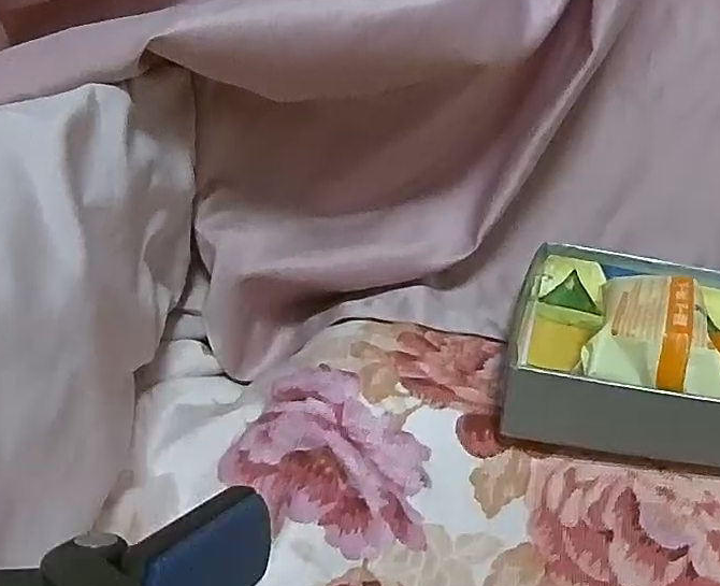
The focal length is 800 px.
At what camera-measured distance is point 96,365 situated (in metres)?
0.33

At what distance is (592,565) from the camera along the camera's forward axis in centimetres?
35.4

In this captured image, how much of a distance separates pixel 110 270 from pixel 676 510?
289mm

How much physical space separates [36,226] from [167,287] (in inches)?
6.40

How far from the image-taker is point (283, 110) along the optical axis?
0.47 meters

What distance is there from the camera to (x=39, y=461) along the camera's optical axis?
0.29m

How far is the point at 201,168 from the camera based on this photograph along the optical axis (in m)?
0.47

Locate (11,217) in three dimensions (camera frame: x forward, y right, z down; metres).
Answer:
(0.292, -0.137, -0.029)

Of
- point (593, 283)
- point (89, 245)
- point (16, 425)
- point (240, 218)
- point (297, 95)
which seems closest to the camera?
point (16, 425)

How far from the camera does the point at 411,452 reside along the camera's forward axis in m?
0.38

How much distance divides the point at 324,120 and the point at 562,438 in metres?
0.24

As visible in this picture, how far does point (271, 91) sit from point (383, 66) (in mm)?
62

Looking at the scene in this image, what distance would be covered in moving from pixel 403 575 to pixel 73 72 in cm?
28.1

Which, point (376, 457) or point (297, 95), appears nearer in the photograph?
point (376, 457)

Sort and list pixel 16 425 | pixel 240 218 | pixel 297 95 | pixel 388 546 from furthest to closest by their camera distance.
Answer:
pixel 240 218, pixel 297 95, pixel 388 546, pixel 16 425

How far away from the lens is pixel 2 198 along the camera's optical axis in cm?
29.2

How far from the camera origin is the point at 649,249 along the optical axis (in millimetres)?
610

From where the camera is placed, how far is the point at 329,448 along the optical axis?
387mm

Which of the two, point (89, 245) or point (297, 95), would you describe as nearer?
point (89, 245)

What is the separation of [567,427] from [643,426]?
35 millimetres

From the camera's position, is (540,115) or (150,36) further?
(540,115)

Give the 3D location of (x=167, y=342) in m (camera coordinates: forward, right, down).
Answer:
(0.488, -0.120, 0.030)

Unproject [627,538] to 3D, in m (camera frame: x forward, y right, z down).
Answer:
(0.355, 0.124, 0.117)
